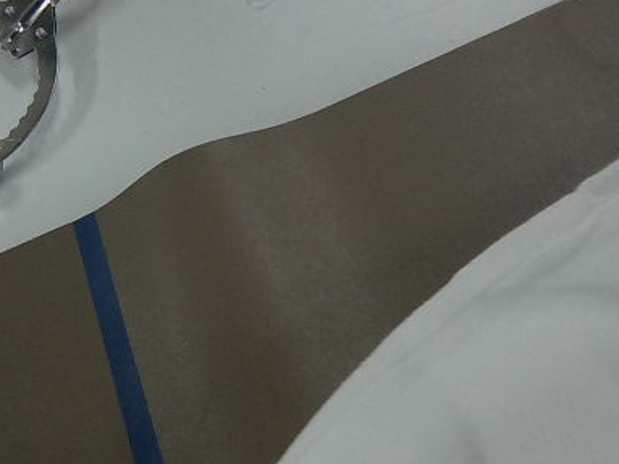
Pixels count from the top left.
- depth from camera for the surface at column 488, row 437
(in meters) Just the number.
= 0.219
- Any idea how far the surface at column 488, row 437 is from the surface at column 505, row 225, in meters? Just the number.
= 0.100
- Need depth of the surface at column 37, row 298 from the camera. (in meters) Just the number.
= 0.305
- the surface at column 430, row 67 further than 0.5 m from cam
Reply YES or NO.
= NO
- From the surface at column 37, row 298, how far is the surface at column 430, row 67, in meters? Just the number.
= 0.196
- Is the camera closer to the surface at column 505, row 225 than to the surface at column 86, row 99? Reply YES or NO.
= YES
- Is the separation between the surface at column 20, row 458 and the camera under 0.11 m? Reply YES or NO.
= NO
